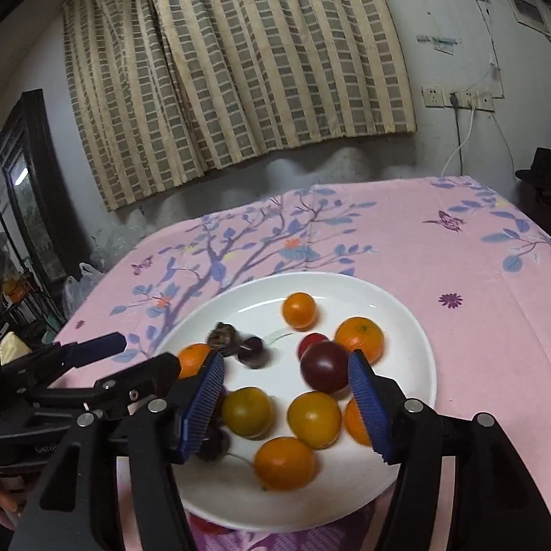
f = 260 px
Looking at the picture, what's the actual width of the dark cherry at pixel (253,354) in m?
0.028
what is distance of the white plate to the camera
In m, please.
0.140
